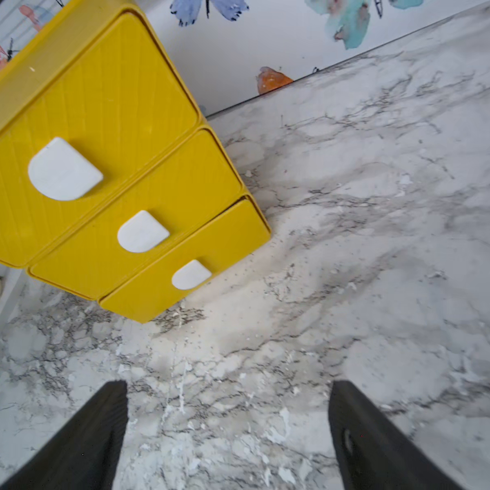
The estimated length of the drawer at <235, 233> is 17.9 cm.
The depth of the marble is 26.0 cm.
